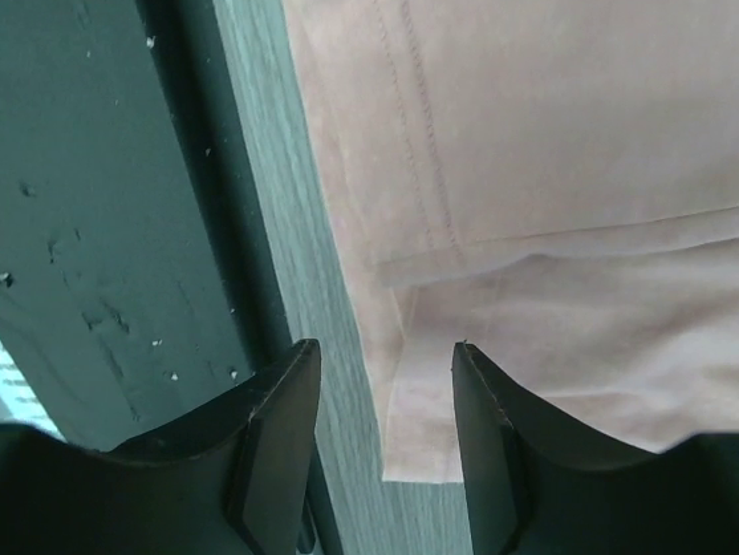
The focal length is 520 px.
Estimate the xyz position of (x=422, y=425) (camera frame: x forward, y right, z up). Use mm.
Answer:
(192, 20, -55)

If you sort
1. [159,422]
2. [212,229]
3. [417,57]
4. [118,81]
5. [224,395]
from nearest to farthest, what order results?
[224,395] < [417,57] < [118,81] < [212,229] < [159,422]

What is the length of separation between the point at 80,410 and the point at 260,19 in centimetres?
19.5

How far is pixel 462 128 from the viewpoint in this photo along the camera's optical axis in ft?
0.444

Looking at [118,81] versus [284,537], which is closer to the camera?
[284,537]

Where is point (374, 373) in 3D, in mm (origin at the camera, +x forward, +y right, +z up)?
(196, 2, -37)

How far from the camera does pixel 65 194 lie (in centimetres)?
17.6

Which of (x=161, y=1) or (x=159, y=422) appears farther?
(x=159, y=422)

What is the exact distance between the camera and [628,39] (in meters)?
0.121

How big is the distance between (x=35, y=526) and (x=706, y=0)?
0.152 metres

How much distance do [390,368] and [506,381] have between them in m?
0.087

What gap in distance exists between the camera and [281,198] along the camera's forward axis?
16.6 cm

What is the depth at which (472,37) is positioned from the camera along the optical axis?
4.93 inches

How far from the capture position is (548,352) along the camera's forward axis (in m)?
0.163

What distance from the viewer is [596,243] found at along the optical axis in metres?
0.138

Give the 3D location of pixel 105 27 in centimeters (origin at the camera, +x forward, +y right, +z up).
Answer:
(14.5, -7.2, 6.8)

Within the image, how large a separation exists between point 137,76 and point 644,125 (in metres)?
0.138

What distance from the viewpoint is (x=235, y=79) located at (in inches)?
5.84

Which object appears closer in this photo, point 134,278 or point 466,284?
point 466,284

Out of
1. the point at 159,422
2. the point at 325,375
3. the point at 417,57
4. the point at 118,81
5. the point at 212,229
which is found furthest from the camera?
the point at 159,422

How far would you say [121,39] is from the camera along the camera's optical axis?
0.480 feet

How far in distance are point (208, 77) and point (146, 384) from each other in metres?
0.136

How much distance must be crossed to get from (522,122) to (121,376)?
0.622 ft
